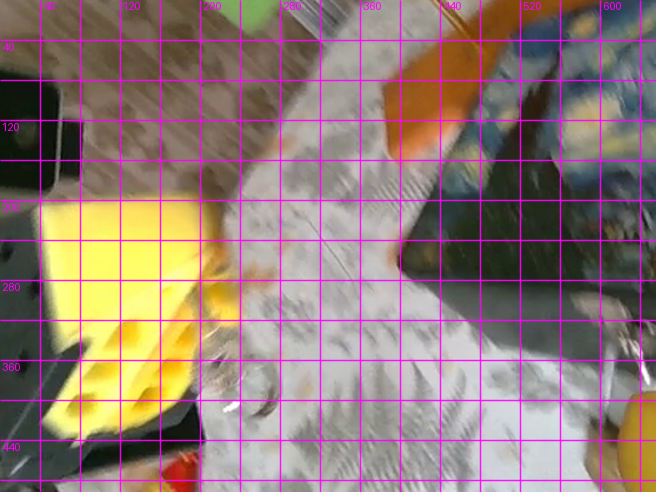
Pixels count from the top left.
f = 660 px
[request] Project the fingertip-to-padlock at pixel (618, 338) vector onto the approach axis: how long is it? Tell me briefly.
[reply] The padlock at pixel (618, 338) is 13.6cm ahead.
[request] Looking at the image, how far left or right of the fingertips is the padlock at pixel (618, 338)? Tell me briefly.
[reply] 13.1cm to the right or so.
